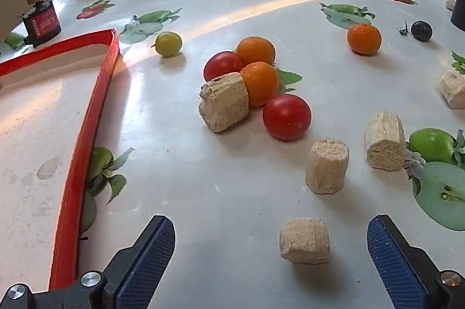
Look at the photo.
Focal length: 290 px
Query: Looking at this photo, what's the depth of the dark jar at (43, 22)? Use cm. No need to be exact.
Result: 32 cm.
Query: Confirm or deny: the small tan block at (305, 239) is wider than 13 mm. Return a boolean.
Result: true
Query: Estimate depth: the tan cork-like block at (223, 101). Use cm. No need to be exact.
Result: It's roughly 19 cm from the lens.
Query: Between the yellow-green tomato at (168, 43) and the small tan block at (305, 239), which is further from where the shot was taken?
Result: The yellow-green tomato is farther.
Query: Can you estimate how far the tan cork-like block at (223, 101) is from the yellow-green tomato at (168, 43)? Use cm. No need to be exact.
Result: Best guess: 13 cm.
